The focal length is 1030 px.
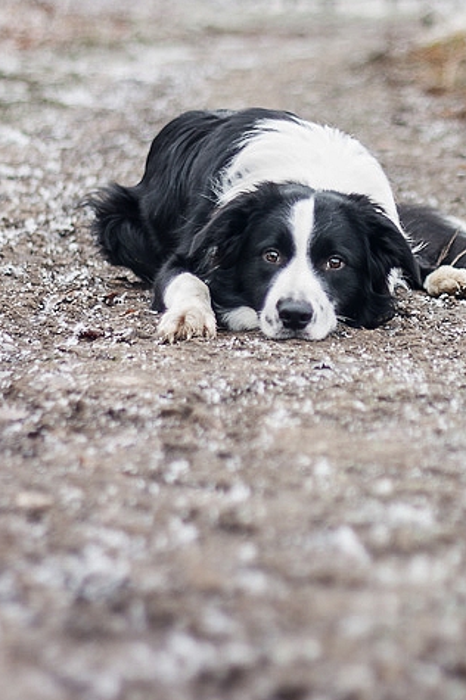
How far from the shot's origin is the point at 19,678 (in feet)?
5.11

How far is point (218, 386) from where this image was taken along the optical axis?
273 cm

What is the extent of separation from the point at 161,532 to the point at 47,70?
26.1 feet

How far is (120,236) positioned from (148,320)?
36.3 inches

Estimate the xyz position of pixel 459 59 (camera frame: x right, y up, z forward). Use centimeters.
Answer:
(194, 249, 854)

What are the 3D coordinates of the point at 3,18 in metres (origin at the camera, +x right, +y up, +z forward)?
(-2.57, 3.71, 11.37)

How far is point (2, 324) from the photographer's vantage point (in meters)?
3.36

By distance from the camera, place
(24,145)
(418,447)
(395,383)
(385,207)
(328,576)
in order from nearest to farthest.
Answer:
(328,576)
(418,447)
(395,383)
(385,207)
(24,145)

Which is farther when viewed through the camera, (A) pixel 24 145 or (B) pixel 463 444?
(A) pixel 24 145

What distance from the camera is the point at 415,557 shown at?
6.10 ft

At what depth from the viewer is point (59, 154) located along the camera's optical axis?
6266mm

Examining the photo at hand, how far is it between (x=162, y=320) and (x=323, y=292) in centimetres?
55

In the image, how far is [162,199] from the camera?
454 cm

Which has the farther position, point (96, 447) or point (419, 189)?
point (419, 189)

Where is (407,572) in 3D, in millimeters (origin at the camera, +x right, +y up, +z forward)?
(305, -385, 1812)

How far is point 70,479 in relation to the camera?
220 centimetres

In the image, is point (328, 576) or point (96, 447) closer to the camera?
point (328, 576)

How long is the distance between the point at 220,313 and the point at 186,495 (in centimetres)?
170

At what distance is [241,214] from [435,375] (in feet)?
3.90

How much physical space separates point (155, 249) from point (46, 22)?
9.18 meters

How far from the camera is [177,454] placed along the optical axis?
2.32 meters

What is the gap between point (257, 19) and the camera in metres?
19.2

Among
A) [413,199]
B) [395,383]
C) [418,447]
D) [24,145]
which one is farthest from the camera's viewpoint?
[24,145]
